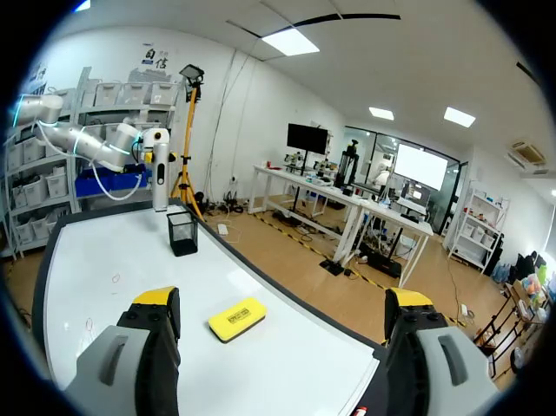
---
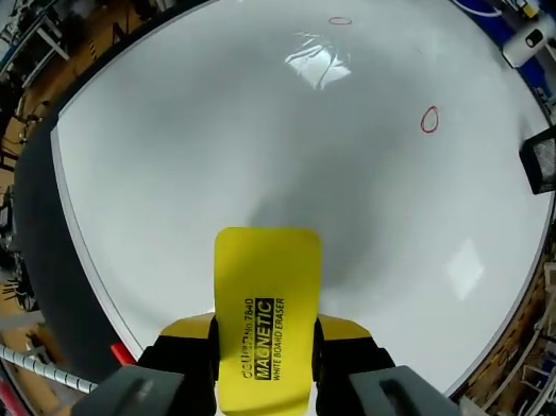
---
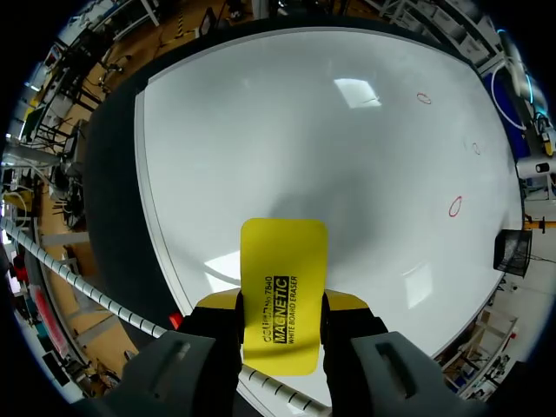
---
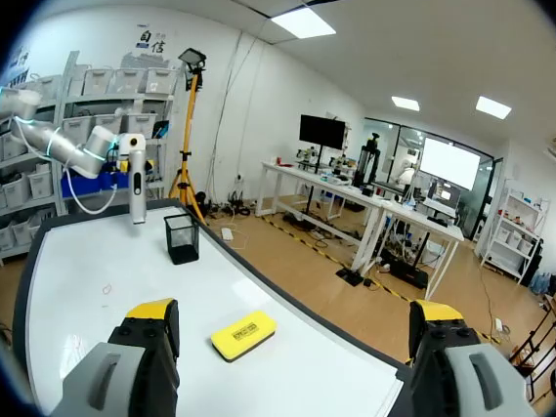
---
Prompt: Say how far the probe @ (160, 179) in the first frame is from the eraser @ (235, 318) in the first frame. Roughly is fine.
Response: approx. 38 centimeters

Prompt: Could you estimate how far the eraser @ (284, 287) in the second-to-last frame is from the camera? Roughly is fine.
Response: approx. 9 centimeters

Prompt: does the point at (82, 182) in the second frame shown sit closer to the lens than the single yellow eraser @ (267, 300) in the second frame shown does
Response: no

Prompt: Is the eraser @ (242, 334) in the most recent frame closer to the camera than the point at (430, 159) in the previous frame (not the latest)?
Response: no

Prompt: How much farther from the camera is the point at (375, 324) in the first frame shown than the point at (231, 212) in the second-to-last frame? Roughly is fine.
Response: 97 centimeters

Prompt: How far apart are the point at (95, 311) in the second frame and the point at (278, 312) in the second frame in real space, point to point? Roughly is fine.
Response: approx. 20 centimeters

